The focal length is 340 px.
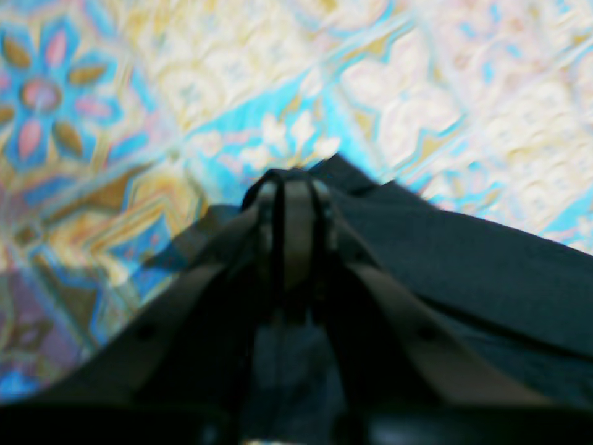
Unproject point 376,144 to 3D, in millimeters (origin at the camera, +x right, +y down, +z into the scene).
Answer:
(49, -48, 205)

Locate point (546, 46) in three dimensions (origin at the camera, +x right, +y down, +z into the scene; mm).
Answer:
(190, -135, 256)

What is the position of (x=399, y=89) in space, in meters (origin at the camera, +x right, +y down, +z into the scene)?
(0.065, -0.084, 0.213)

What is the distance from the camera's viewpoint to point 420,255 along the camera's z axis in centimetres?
19.3

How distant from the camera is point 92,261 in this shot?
0.156 m

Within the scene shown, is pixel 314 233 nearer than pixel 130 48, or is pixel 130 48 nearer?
pixel 314 233

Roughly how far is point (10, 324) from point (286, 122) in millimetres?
164

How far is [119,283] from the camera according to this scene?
0.521ft

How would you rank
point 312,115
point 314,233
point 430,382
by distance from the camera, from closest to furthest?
point 430,382 → point 314,233 → point 312,115

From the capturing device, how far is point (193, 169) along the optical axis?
0.566 feet

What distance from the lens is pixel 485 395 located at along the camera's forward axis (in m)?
0.052

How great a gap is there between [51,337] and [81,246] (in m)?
0.043

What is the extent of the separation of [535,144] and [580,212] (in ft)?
0.209

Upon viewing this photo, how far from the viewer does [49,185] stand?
15.4cm

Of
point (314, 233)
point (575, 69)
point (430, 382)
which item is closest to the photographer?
point (430, 382)

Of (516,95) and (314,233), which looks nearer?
(314,233)

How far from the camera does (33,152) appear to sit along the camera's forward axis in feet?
0.504

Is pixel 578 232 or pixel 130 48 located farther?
pixel 578 232

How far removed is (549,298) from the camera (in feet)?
0.707

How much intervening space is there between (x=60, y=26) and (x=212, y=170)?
3.88 inches

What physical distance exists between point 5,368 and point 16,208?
0.231 ft

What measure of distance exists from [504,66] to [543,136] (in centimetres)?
5.9

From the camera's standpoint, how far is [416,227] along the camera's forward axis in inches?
7.56
